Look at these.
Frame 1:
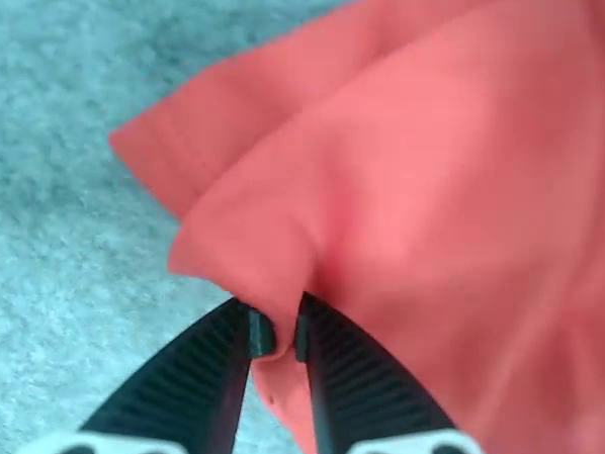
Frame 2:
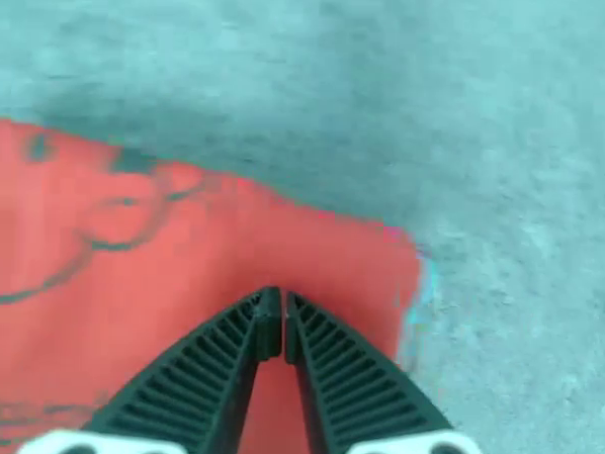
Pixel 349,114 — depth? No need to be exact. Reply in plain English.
Depth: 8 inches.
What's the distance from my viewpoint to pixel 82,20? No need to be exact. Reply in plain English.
The depth is 7 inches.
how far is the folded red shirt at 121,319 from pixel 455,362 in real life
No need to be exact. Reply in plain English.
It comes to 6 inches.
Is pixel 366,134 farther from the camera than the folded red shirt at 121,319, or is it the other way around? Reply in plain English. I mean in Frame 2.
That would be pixel 366,134.
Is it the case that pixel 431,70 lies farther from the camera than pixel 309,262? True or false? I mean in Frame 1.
false
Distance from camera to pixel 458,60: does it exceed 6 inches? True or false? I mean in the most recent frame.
true
